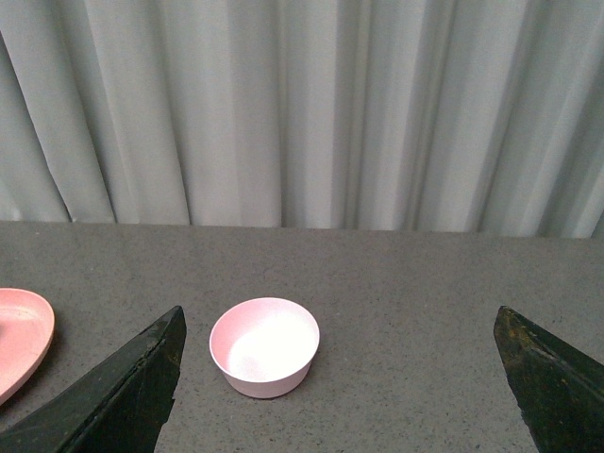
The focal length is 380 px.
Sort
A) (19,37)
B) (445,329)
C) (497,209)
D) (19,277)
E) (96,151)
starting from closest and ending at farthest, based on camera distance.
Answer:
(445,329) < (19,37) < (19,277) < (96,151) < (497,209)

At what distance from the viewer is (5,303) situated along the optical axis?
502mm

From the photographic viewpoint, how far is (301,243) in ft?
2.202

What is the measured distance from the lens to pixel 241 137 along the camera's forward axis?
0.623m

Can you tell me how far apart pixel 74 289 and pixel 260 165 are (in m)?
0.351

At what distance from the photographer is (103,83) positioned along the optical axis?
0.581m

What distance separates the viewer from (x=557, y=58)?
1.889 ft

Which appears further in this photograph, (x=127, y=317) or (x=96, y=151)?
(x=96, y=151)

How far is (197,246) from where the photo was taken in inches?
25.94

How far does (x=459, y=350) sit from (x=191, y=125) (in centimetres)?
52.5

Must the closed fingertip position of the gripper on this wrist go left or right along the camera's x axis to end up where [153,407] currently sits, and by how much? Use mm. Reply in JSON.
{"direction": "left", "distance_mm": 41}

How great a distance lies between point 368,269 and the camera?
0.604 m

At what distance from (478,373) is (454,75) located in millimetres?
460

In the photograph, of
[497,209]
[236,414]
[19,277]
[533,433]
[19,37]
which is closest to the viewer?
[533,433]

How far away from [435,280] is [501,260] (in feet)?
0.461

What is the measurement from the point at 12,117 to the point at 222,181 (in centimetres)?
34.7

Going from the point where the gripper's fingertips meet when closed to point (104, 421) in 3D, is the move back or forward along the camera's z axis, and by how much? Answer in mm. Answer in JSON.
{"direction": "back", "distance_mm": 35}

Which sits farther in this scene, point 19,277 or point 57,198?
point 57,198

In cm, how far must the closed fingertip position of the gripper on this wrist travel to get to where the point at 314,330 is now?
34.3

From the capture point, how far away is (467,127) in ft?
2.101

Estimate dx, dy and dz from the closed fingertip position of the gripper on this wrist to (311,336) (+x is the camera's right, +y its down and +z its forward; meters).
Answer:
(0.003, 0.100, 0.336)

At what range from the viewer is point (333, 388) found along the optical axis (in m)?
0.415

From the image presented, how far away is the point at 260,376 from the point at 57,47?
1.820 ft

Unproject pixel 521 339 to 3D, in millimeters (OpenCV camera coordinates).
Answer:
(52, 26, 88)

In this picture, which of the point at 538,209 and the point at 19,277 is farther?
the point at 538,209

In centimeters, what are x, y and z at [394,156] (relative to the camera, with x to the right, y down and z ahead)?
(16.3, -13.2, 66.3)

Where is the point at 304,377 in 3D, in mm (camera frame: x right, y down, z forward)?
(2, 167, 426)
